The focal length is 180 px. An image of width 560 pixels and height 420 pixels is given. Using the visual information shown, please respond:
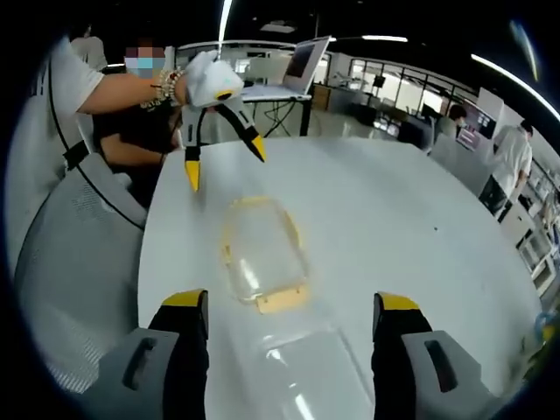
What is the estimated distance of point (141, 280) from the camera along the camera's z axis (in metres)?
0.196

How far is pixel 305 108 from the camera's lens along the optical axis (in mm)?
736

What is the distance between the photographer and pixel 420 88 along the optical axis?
3176mm

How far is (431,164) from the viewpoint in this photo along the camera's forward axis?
0.682m

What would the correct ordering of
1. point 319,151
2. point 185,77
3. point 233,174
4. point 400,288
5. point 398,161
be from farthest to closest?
1. point 398,161
2. point 319,151
3. point 233,174
4. point 400,288
5. point 185,77

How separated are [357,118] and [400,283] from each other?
5155 mm

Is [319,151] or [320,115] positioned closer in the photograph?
[319,151]

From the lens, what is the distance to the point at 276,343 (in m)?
0.171

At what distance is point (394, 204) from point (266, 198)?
29.3cm

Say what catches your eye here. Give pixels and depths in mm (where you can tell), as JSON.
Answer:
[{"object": "grey mesh chair", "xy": [78, 254]}, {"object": "clear plastic tub", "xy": [306, 368]}, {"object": "laptop", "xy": [306, 61], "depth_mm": 523}]

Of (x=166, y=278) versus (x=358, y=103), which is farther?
(x=358, y=103)

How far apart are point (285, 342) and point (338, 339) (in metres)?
0.062

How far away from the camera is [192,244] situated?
0.841 ft

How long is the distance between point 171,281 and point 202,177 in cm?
25.5

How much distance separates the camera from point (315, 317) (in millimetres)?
199

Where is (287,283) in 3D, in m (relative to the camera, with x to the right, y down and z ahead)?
(0.000, 0.091, 0.229)

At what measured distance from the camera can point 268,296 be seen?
214mm

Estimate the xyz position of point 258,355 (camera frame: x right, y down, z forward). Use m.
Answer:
(-0.032, 0.156, 0.158)
